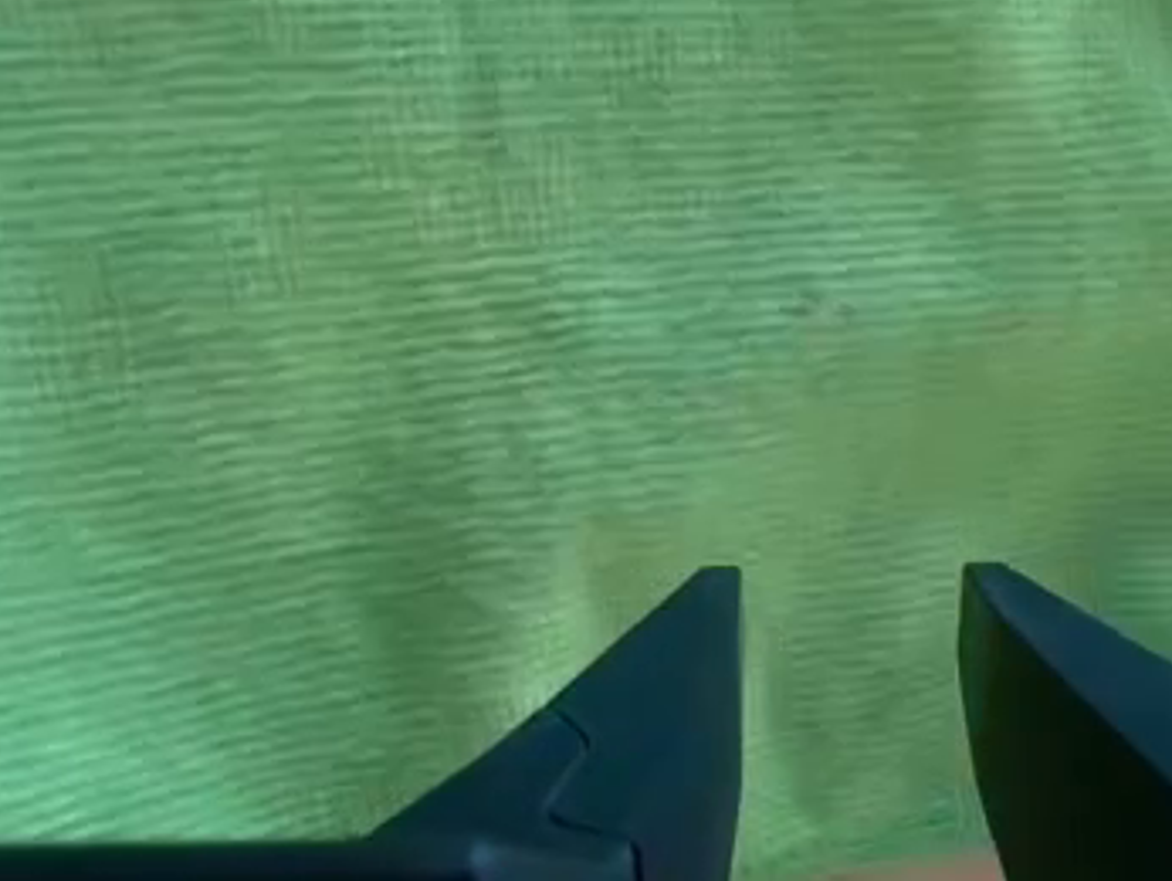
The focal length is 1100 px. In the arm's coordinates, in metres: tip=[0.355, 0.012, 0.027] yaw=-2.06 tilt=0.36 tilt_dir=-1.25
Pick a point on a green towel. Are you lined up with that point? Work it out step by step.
Green towel: at (394, 221)
Spot straight below the gripper: (762, 535)
Error right in the picture ≈ -0.045 m
Error up in the picture ≈ 0.040 m
Picture right, in the arm's axes = (cos(yaw), sin(yaw)) = (cos(-2.06), sin(-2.06)) = (-0.470, -0.883)
Picture up, in the arm's axes = (-sin(yaw), cos(yaw)) = (0.883, -0.470)
Move = error right · picture right + error up · picture up = -0.045 · (-0.470, -0.883) + 0.040 · (0.883, -0.470) = (0.056, 0.021) m
New position = tip + move = (0.355, 0.012) + (0.056, 0.021) = (0.411, 0.033) m
Length of the move = √(0.056² + 0.021²) = 0.060 m
Lined up (within 0.02 m)? 0.060 ≥ 0.02, so no
